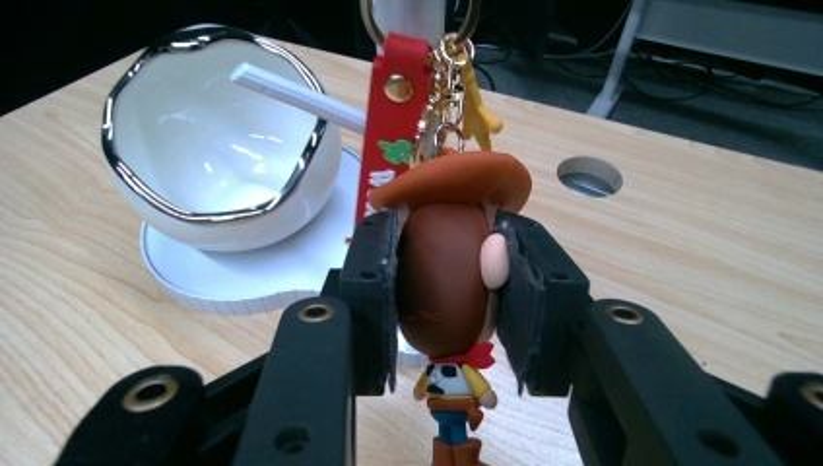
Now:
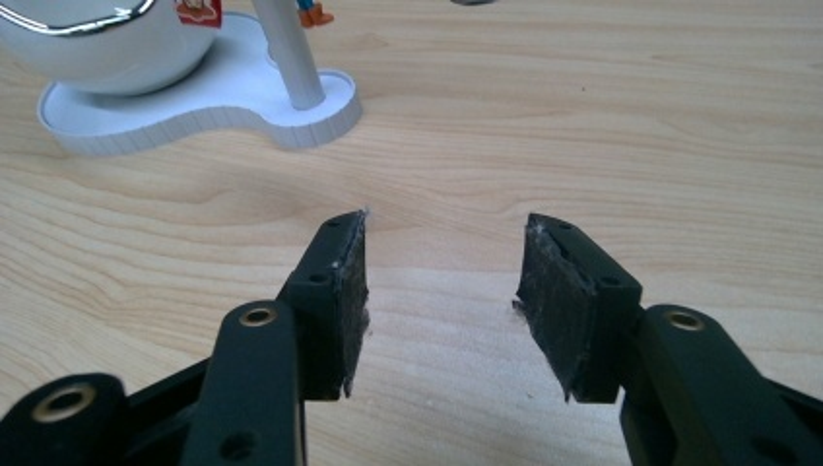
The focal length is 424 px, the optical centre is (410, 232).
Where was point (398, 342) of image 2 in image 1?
out of view
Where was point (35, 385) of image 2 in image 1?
out of view
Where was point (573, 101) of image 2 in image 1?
hidden
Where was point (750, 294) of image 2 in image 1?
out of view
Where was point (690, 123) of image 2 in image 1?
out of view
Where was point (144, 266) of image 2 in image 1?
out of view
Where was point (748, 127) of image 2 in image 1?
out of view
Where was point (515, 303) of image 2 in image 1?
out of view
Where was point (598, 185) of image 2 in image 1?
out of view
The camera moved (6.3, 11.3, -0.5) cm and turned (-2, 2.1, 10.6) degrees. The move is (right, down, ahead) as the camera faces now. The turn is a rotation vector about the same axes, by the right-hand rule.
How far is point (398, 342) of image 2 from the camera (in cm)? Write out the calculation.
In image 1: out of view, so can't triangulate
Estimated depth ≈ 15.8 cm
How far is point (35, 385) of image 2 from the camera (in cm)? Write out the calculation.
In image 1: out of view, so can't triangulate
Estimated depth ≈ 16.8 cm
